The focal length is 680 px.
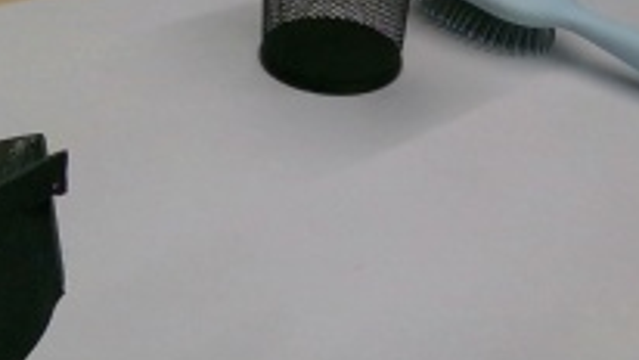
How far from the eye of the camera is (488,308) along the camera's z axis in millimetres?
252

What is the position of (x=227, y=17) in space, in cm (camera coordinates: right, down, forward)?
(-5.8, -10.4, 42.9)

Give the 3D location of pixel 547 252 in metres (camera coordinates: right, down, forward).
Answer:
(0.095, 0.030, 0.279)

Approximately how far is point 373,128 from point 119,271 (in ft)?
0.48

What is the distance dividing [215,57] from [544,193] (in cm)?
19.6

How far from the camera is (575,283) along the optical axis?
265 millimetres

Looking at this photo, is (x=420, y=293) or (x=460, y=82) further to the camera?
(x=460, y=82)

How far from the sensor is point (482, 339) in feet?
0.79

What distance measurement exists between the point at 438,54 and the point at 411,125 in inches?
3.45

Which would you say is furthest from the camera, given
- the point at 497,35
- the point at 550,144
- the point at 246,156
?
the point at 497,35

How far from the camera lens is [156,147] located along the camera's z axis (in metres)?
0.32

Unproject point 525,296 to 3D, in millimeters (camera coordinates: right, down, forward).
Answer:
(80, 45, 258)

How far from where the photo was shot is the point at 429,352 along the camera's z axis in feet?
0.77

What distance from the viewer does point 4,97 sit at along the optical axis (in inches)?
13.29

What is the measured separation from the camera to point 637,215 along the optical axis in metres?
0.30

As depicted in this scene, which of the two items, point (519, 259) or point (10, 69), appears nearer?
point (519, 259)

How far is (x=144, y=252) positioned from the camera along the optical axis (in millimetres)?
262

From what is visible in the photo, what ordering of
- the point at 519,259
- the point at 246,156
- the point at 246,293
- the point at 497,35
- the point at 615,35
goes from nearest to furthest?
1. the point at 246,293
2. the point at 519,259
3. the point at 246,156
4. the point at 615,35
5. the point at 497,35

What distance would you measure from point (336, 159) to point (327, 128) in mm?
26

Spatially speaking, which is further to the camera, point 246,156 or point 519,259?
point 246,156

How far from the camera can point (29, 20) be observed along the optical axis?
40.6cm

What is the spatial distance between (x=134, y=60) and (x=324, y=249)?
0.581 ft

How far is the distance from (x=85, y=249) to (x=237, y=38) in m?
0.19
